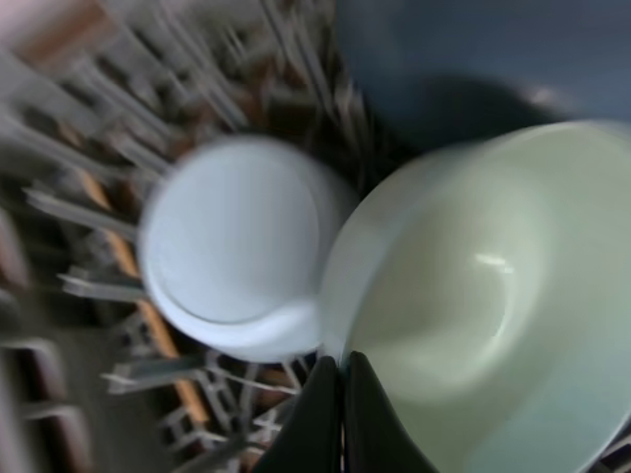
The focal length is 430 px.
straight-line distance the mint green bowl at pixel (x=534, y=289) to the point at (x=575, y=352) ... 25mm
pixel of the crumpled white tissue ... Crumpled white tissue not visible
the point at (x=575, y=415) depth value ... 136mm
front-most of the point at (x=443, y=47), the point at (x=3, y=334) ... The point at (x=443, y=47)
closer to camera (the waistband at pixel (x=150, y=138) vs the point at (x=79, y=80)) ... Waistband not visible
